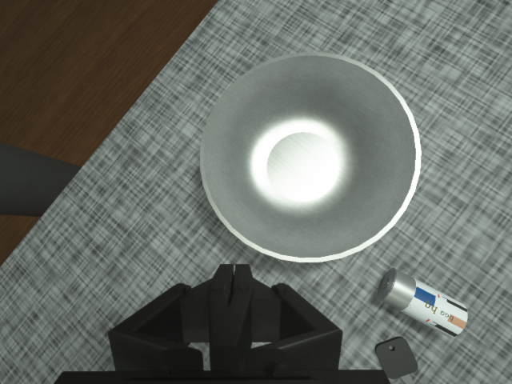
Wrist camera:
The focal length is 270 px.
Which direction, left or right, aligns the end effector with the bowl seen at column 310, row 157? I'm going with right.
you're the gripper. is the spot at pixel column 401, row 173 less than 30 cm from your fingertips? Reply YES or NO. YES
Which way is the battery seen at column 422, row 302 from the fingertips, left or right, and how far, in cm? Estimate: 12.5 cm right.
Does the spot at pixel column 157, row 159 appear on the left or right relative to the tool tip? left
How far are you from the key seen at column 397, row 358? Measure from the fingertips. (in cm) The fingertips are 15.6 cm from the key seen at column 397, row 358.
How far is the battery seen at column 422, row 302 beyond where the jaws currently end, along the gripper axis, in cm? Still 3.8 cm.
Does aligning the hand with the spot at pixel column 345, row 278 involve moving right? Reply YES or NO. YES
